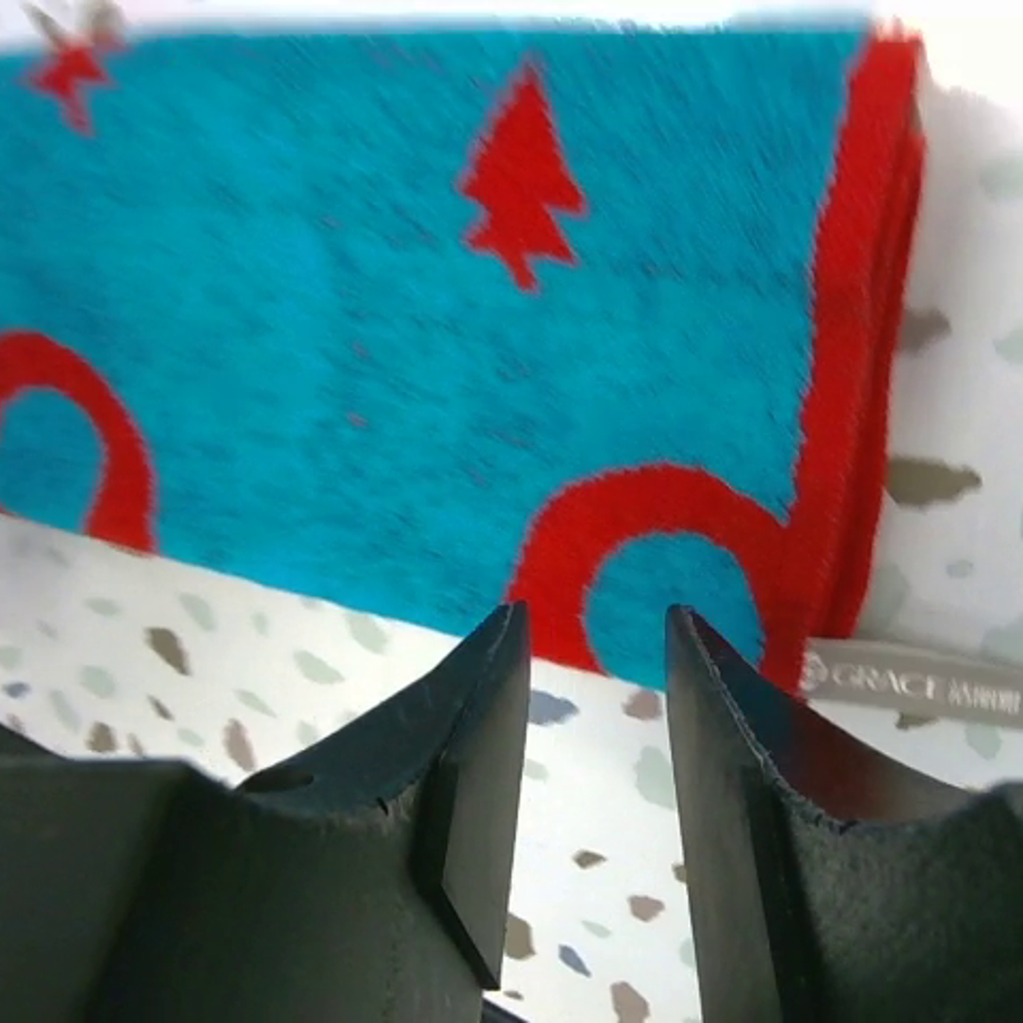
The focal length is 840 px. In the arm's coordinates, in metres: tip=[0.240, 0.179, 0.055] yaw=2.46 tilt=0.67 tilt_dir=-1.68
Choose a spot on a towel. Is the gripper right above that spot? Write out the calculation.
Towel: at (423, 329)
Spot straight below the gripper: (657, 563)
Gap right in the picture ≈ -0.054 m
Gap up in the picture ≈ 0.048 m
Picture right, in the arm's axes = (cos(yaw), sin(yaw)) = (cos(2.46), sin(2.46)) = (-0.777, 0.630)
Picture up, in the arm's axes = (-sin(yaw), cos(yaw)) = (-0.630, -0.777)
Move = gap right × picture right + gap up × picture up = -0.054 × (-0.777, 0.630) + 0.048 × (-0.630, -0.777) = (0.012, -0.071) m
Goal = tip + move = (0.240, 0.179) + (0.012, -0.071) = (0.252, 0.108) m
Length of the move = √(0.012² + (-0.071)²) = 0.072 m
Lined up (within 0.02 m)? 0.072 ≥ 0.02, so no
